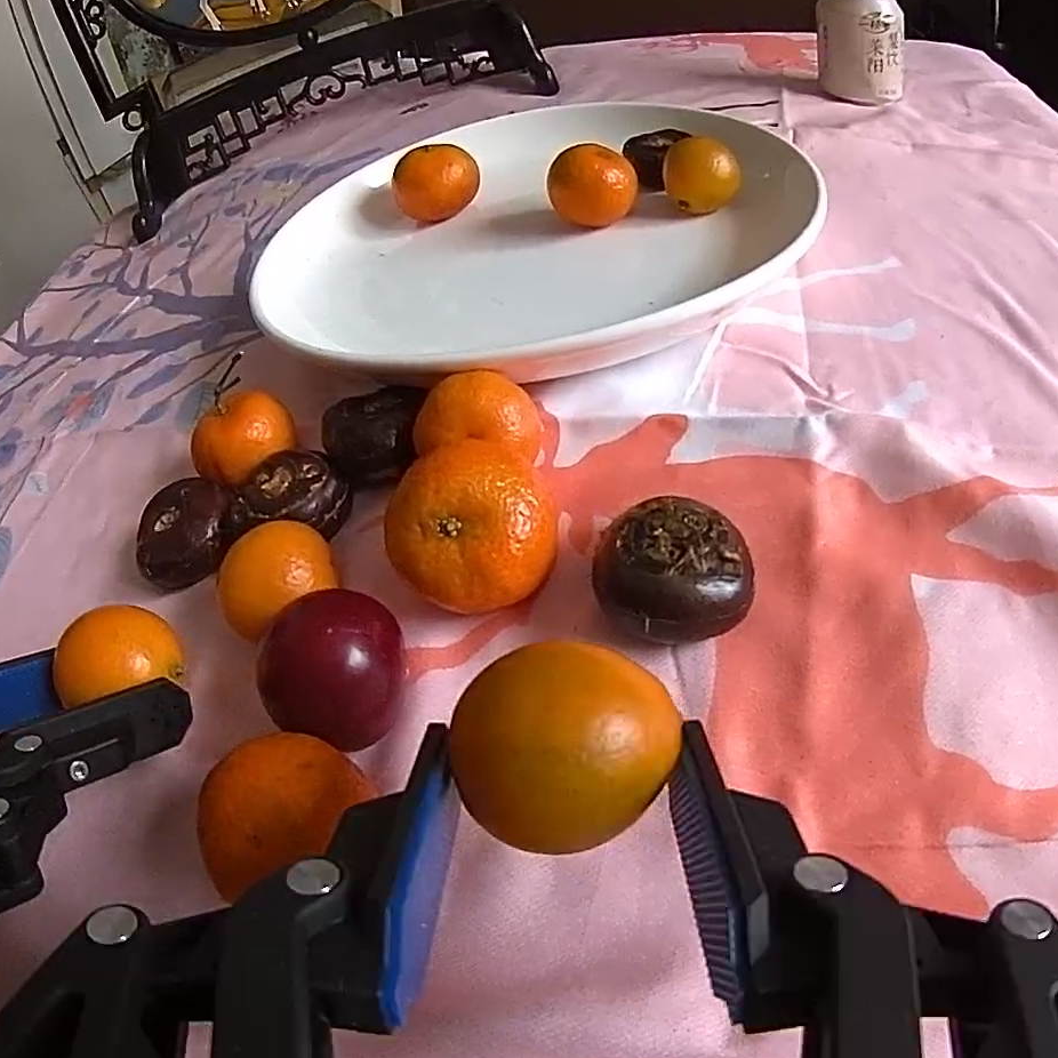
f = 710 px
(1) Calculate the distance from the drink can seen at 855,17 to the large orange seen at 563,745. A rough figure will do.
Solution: Approximately 20 in.
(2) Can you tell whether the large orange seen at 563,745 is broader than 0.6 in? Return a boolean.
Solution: True
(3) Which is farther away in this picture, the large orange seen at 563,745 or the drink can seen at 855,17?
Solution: The drink can, it's more distant.
